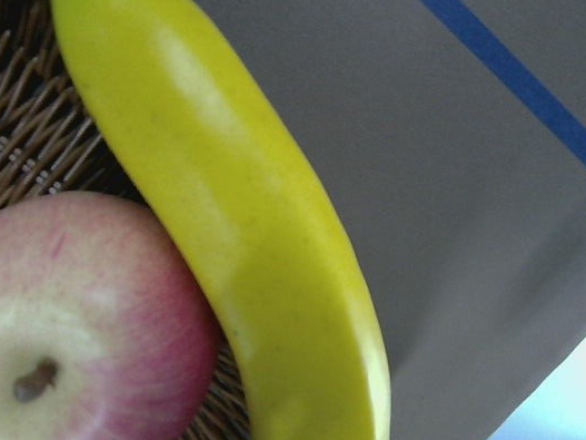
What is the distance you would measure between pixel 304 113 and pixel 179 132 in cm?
8.3

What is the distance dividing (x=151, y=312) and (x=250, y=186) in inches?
1.65

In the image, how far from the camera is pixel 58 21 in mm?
122

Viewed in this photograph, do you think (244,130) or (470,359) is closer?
(244,130)

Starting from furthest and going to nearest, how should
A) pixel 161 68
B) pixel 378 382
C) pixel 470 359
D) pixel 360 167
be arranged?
pixel 470 359 > pixel 360 167 > pixel 378 382 > pixel 161 68

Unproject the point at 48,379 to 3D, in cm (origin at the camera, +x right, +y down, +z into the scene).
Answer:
(-5.8, 3.8, 12.6)

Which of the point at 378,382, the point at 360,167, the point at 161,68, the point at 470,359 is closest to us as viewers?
the point at 161,68

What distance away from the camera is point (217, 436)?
199 millimetres

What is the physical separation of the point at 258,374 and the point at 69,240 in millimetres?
59

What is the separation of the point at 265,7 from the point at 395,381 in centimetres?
16.2

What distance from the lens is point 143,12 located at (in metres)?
0.117

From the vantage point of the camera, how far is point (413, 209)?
20.5cm

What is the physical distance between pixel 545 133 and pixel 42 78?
0.191 m

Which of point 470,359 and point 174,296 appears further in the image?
point 470,359

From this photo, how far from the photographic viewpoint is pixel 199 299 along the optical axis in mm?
143

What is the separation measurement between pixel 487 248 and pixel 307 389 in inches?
4.41

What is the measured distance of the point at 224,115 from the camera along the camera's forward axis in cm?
12.1

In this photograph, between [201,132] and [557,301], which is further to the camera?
[557,301]

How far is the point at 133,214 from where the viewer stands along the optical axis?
14.4cm

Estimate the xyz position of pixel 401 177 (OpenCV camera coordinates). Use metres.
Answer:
(0.043, -0.017, 0.202)

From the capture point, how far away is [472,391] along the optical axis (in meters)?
0.226

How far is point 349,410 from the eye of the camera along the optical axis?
0.450ft

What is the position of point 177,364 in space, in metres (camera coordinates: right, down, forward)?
(-0.030, 0.038, 0.136)
